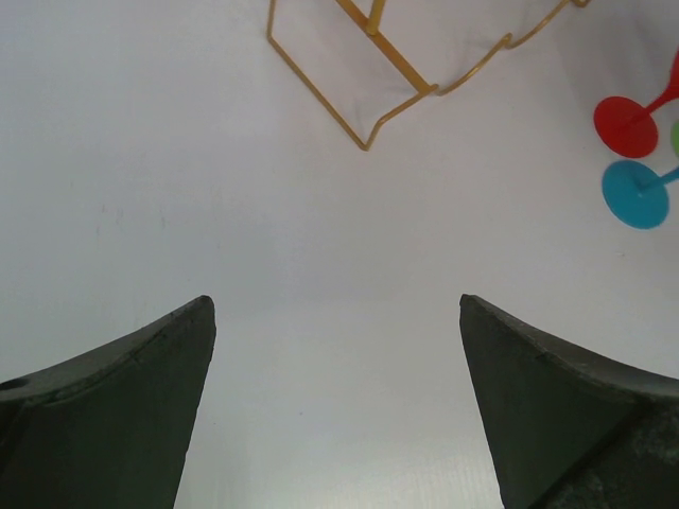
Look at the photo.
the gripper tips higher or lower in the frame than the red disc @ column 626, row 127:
lower
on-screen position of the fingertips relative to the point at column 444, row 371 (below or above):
above
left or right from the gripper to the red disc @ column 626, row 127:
right
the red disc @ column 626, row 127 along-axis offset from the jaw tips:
29.7 centimeters
